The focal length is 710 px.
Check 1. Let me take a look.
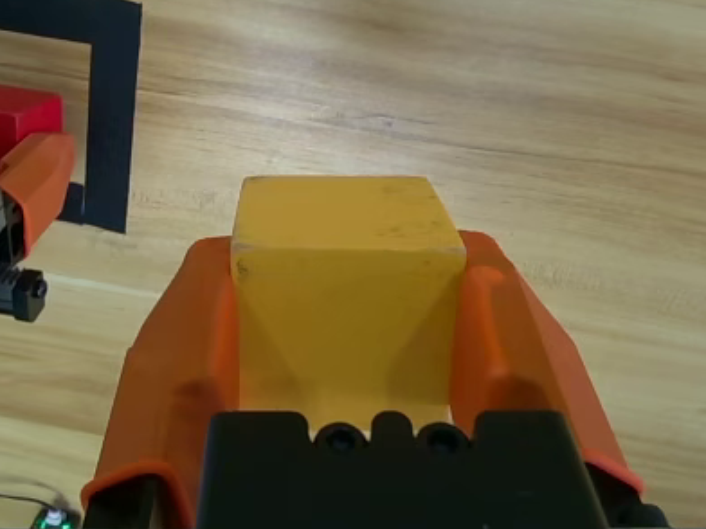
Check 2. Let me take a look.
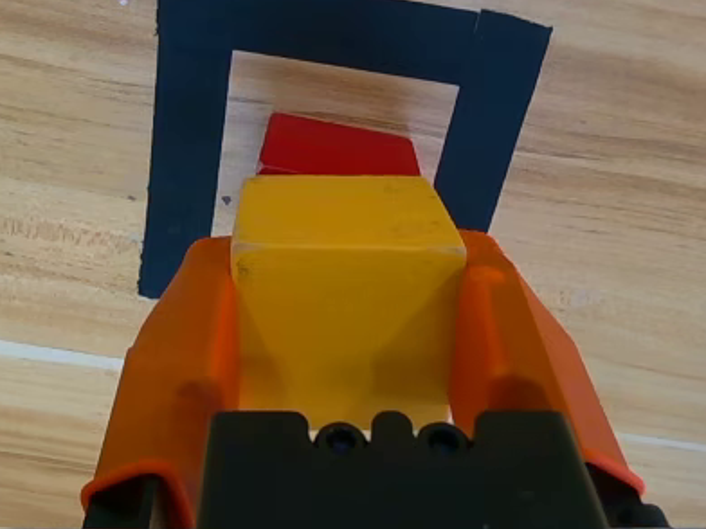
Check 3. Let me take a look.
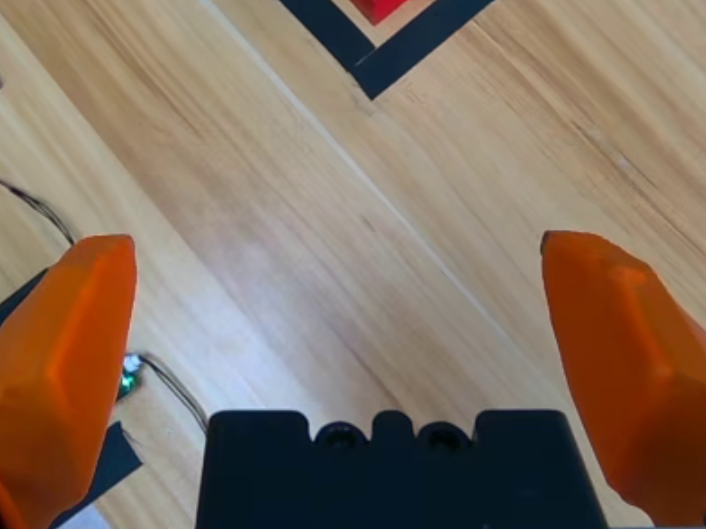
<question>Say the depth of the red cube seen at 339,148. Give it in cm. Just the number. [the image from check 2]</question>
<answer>18.3</answer>
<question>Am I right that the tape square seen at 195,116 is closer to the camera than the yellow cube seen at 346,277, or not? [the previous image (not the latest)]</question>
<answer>no</answer>
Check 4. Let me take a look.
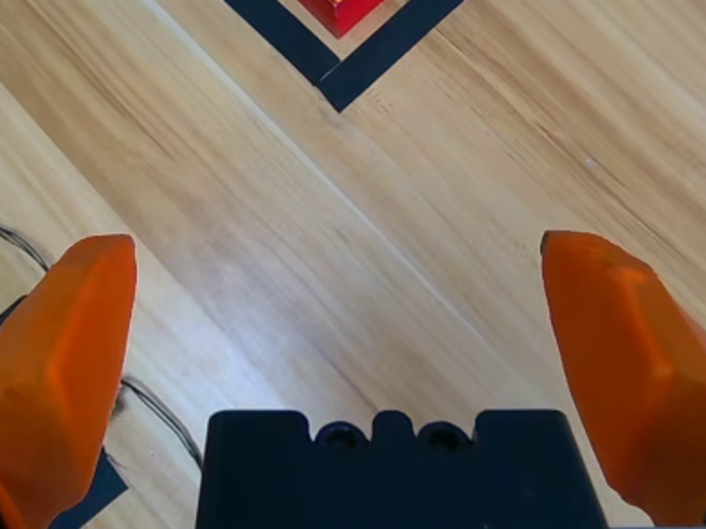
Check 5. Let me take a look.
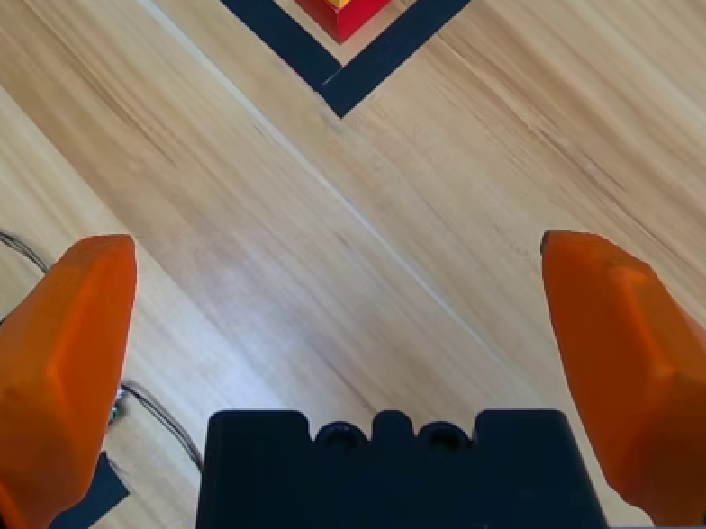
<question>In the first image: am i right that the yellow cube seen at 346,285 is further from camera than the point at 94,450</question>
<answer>no</answer>
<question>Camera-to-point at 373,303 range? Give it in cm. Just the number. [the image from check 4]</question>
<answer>35.3</answer>
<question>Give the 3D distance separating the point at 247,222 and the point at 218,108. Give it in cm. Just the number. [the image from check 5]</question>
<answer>6.3</answer>
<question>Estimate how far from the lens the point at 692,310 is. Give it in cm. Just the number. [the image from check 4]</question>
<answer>35.1</answer>
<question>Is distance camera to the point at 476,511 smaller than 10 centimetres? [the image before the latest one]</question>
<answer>yes</answer>
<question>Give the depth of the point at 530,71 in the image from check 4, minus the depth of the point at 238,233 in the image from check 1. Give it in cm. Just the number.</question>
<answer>23.5</answer>
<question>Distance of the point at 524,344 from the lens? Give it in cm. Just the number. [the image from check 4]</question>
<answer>35.1</answer>
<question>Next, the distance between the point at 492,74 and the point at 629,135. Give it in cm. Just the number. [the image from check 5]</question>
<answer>7.5</answer>
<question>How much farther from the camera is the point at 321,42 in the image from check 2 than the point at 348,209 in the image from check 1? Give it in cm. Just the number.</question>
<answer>4.8</answer>
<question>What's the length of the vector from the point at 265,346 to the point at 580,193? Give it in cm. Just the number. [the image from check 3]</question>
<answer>17.3</answer>
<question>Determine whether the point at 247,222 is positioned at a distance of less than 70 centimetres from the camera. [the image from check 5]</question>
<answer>yes</answer>
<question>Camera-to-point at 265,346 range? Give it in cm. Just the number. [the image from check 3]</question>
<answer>35.0</answer>
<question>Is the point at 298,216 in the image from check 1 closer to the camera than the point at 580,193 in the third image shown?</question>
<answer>yes</answer>
